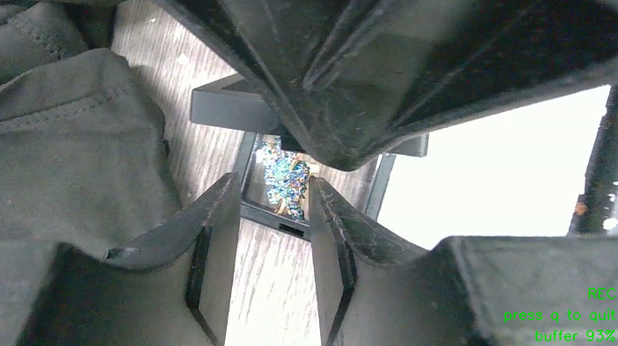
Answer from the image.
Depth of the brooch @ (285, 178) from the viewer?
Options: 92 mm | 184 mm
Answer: 184 mm
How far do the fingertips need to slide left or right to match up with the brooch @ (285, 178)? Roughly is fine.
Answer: Right: 6 mm
